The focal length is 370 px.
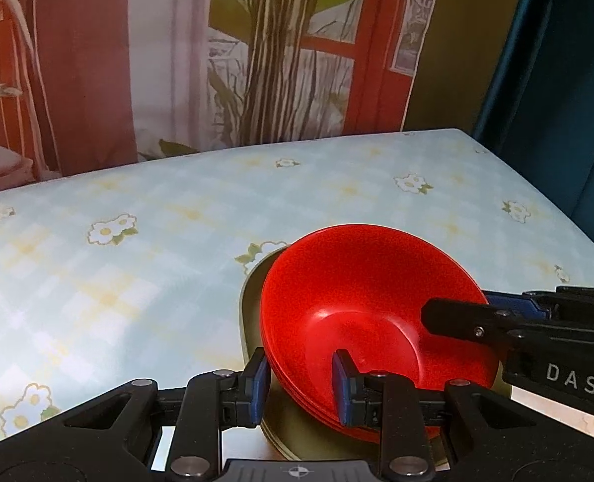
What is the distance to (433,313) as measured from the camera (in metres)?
0.172

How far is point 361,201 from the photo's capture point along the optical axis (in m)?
0.338

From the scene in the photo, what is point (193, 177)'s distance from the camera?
1.123 feet

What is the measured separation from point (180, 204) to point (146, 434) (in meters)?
0.254

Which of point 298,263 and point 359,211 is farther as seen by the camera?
point 359,211

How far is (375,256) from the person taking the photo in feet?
0.638

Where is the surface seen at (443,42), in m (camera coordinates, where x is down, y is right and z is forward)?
(-0.296, 0.214, 0.461)

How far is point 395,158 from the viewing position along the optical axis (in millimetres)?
418

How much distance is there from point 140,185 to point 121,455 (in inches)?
12.14

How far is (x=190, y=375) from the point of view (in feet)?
0.632

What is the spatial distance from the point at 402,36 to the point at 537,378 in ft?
1.483

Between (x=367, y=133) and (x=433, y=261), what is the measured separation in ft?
1.188

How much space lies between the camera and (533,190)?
419mm

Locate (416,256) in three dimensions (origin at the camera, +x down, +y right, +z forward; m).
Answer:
(0.008, 0.064, 0.191)

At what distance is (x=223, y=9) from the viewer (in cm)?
34.0

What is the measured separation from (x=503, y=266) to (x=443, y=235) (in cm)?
6.3

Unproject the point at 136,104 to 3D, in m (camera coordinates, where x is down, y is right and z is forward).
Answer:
(-0.160, -0.184, 0.380)

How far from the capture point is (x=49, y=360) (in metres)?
0.181

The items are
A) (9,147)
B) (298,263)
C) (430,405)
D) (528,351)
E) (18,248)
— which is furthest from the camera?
(9,147)

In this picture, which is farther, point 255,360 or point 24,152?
point 24,152

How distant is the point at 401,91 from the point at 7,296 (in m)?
0.519

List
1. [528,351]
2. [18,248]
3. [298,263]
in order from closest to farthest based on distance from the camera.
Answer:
[528,351]
[298,263]
[18,248]

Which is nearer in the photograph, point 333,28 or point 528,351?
point 528,351
